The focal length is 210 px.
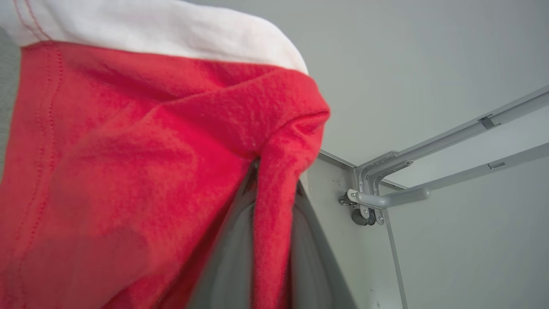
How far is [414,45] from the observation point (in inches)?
18.61

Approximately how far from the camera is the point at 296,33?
464mm

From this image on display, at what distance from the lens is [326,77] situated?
22.14 inches

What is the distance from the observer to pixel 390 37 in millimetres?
467

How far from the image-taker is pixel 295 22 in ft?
1.46

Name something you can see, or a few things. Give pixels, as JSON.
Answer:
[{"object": "bracket", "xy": [369, 171]}, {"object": "small dark wheel", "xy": [359, 217]}]

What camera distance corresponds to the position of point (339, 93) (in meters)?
0.60

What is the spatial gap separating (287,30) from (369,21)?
174mm

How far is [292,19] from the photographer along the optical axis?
0.44 metres

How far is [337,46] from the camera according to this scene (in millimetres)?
489

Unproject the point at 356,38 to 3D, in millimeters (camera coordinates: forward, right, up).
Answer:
(472, 187, 252)

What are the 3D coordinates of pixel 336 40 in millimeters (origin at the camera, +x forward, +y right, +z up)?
(476, 144, 251)
